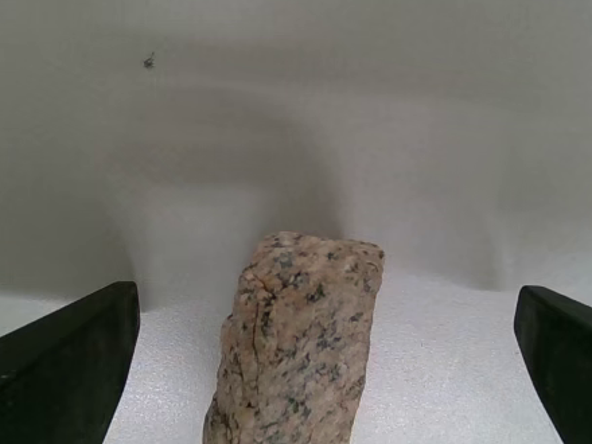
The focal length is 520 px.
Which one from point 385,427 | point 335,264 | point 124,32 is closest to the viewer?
point 335,264

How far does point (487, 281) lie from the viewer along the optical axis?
0.123 metres

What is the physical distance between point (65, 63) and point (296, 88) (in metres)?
0.047

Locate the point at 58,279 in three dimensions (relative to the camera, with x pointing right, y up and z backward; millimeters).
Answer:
(-52, -13, -114)

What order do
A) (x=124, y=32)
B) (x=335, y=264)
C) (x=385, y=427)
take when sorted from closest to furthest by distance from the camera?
(x=335, y=264), (x=124, y=32), (x=385, y=427)

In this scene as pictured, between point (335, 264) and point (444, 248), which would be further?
point (444, 248)

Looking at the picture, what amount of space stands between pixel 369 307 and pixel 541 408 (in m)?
0.076

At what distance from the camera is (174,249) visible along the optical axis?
0.375 ft

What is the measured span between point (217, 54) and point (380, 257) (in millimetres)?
52

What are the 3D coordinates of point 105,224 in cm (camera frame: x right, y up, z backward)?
(-4.1, 0.0, -11.2)

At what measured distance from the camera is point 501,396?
0.131 metres

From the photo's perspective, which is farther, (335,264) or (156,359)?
(156,359)

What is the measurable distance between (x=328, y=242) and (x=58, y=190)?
0.197 ft

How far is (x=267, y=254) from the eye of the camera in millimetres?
87

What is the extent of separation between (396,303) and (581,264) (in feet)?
0.147

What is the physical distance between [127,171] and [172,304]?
0.103 feet

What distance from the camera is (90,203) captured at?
0.110 m

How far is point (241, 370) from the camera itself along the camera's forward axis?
0.080 m

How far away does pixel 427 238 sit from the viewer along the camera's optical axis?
119 mm

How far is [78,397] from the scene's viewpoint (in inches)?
3.22

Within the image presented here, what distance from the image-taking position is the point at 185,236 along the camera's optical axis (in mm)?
114

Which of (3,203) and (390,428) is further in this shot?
(390,428)

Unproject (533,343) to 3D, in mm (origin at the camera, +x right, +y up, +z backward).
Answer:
(46, -23, -102)
